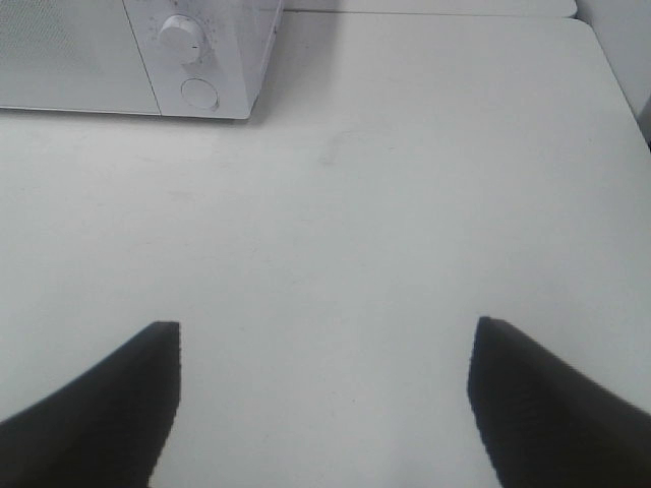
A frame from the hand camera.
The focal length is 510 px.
1. How far away from the viewer does point (198, 182) sit?
[A] 486 mm [B] 909 mm [C] 1700 mm [D] 260 mm
A
2. depth of point (458, 411)
[A] 77 mm [B] 164 mm [C] 346 mm [D] 37 mm
C
3. What's the range from the camera to point (106, 263)?
[A] 674 mm [B] 427 mm
B
4. How distant is point (144, 21) from point (198, 182)?
[A] 146 mm [B] 71 mm [C] 35 mm [D] 17 mm
A
5. Point (283, 195) to point (522, 238), how far?
[A] 347 mm [B] 214 mm
B
6. Point (522, 238) is how far from the camera?
[A] 842 mm [B] 437 mm
B
7. Are the camera and point (6, 273) separated by more than 200 mm?
[A] Yes [B] No
A
8. Range to point (283, 195)?
[A] 1114 mm [B] 725 mm [C] 472 mm
C
